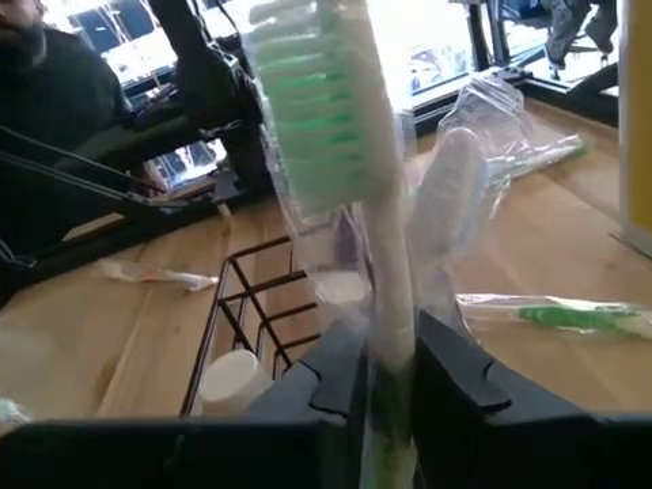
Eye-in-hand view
From the wrapped toothbrush at (x=351, y=177) to pixel (x=530, y=467) it is 52 mm.
Of pixel (x=443, y=90) and the wrapped toothbrush at (x=351, y=177), the more distant from the viewpoint is pixel (x=443, y=90).
The depth at pixel (x=231, y=71) is 494 mm.
